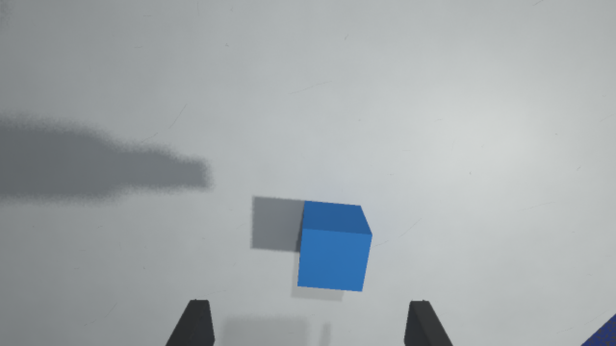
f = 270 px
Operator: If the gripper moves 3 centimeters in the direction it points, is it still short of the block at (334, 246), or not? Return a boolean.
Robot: true
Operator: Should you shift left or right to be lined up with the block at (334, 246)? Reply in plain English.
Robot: With respect to the fingers, the block at (334, 246) is located on the right.
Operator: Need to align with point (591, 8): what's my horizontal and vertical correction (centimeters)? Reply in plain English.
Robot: The in-plane displacement between the gripper axis and point (591, 8) amounts to 15.8 centimeters right and 10.9 centimeters up.
